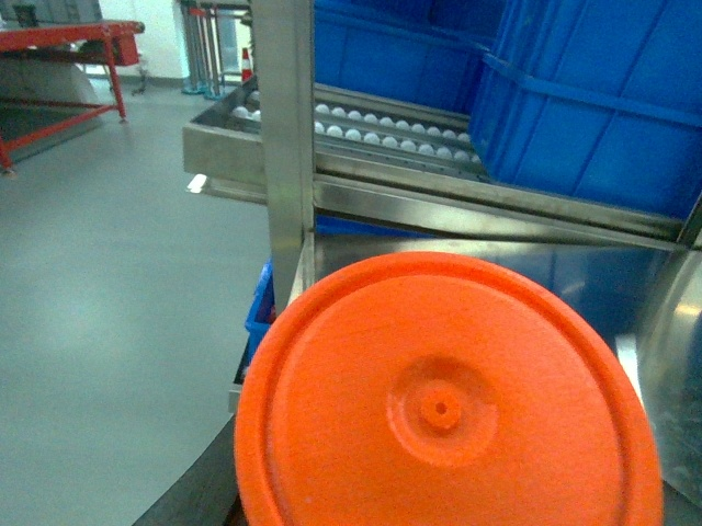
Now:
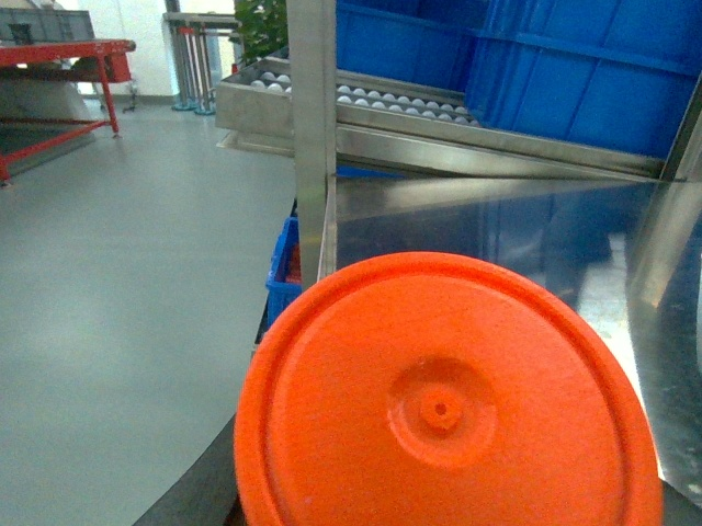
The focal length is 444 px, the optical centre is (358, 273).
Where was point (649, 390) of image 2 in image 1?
out of view
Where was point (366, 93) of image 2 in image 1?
[362, 117]
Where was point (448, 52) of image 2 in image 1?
[454, 70]
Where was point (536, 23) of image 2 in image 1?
[546, 66]
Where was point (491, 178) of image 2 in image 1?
[487, 239]
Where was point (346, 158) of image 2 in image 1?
[326, 211]
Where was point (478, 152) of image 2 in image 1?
[474, 211]
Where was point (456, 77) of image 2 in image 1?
[464, 94]
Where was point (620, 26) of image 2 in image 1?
[641, 75]
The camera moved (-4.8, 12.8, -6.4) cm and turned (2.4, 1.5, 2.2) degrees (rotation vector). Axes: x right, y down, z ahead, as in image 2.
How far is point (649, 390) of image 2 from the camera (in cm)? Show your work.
Match in image 1: out of view, so can't triangulate
Depth by eye ≈ 31.2 cm
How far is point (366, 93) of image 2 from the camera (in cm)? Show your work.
Match in image 1: (362, 117)
Lens distortion: small
With the camera's turn undone = (362, 117) rotated by (-2.4, -1.5, -2.2) degrees = (345, 138)
Shift in y = 138 - 93 = 45 px
Pixels from centre = 138 - 273 = -135 px
Depth = (focal length * move down - pixels from centre * move ahead) / shift = (444 * 12.8 - (-135) * (-6.4)) / 45 = (5683.2 - 864) / 45 = 4819.2 / 45 = 107.1 cm
